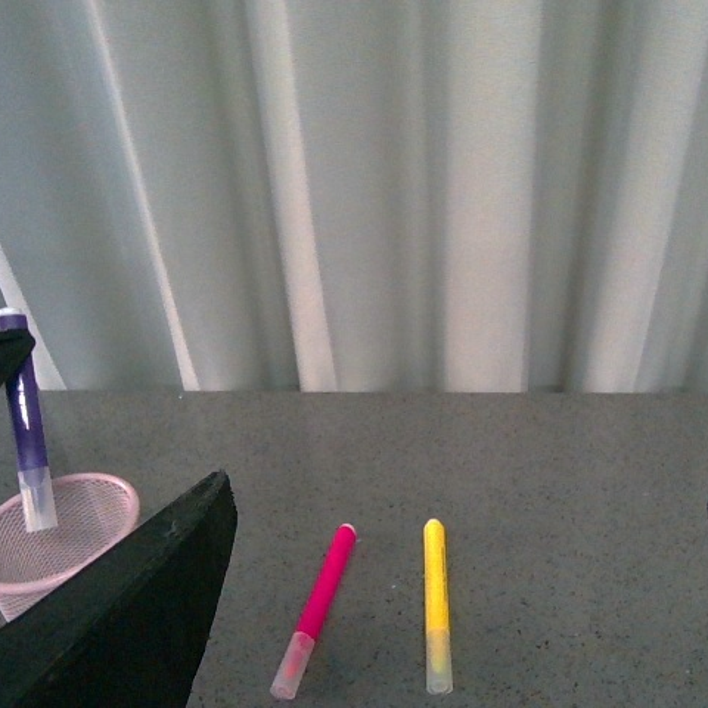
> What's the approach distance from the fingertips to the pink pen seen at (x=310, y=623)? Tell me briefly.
Still 171 mm.
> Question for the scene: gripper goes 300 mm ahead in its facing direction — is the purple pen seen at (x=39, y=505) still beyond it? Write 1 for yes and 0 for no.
0
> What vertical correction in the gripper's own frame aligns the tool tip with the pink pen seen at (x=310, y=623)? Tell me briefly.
Move 273 mm down.
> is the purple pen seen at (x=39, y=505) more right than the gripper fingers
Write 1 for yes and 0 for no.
0
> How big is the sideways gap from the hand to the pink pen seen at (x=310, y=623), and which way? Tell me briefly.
I'd say 79 mm left.
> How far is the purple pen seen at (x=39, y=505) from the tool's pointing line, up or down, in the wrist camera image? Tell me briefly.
Shift 179 mm down to line up.
